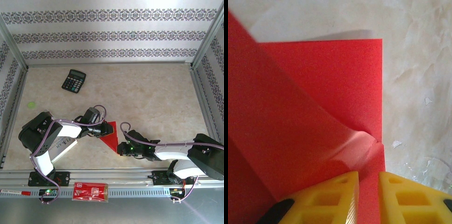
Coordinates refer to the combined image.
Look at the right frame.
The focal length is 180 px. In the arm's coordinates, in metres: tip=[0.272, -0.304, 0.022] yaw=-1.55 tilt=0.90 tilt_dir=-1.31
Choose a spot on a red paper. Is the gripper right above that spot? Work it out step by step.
Red paper: pixel (313, 116)
Spot straight below the gripper: (359, 176)
Gap right in the image ~ -0.024 m
Gap up in the image ~ 0.038 m
Image right, in the arm's axes = (cos(yaw), sin(yaw)) = (cos(-1.55), sin(-1.55)) = (0.021, -1.000)
Image up, in the arm's axes = (-sin(yaw), cos(yaw)) = (1.000, 0.021)
Move = gap right * image right + gap up * image up = -0.024 * (0.021, -1.000) + 0.038 * (1.000, 0.021) = (0.037, 0.025) m
New position = tip + move = (0.272, -0.304) + (0.037, 0.025) = (0.309, -0.279) m
Length of the move = sqrt(0.037**2 + 0.025**2) = 0.045 m
Lined up (within 0.02 m)? 0.045 >= 0.02, so no
